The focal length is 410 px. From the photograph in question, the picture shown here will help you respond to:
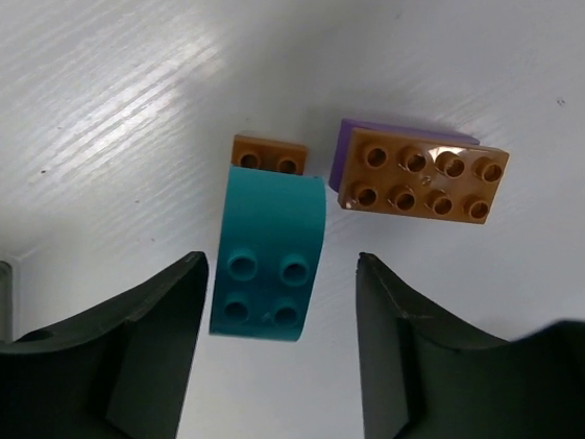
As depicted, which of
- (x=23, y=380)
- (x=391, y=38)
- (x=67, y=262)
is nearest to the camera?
(x=23, y=380)

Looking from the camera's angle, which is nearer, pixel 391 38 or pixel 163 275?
pixel 163 275

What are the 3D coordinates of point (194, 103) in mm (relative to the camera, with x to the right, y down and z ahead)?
(-41, -48, 169)

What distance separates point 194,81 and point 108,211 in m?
0.070

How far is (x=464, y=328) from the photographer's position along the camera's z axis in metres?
0.082

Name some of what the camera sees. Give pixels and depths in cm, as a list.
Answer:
- orange-brown lego (423, 184): 16.2 cm
- teal lego (269, 265): 12.7 cm

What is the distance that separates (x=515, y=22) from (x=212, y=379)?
22.8 cm

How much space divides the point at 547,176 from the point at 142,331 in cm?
19.7

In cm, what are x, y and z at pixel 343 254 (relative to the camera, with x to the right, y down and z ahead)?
(2.5, 1.8, 20.5)

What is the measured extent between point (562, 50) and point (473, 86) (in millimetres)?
40

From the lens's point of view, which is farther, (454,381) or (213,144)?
(213,144)

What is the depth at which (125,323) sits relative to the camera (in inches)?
3.21

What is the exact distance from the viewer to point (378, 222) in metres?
0.200

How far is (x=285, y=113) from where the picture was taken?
0.174m

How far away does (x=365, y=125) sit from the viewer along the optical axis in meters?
0.171

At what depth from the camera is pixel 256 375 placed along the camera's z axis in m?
0.232

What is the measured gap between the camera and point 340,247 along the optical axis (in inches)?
8.00

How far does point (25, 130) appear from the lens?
0.166 m
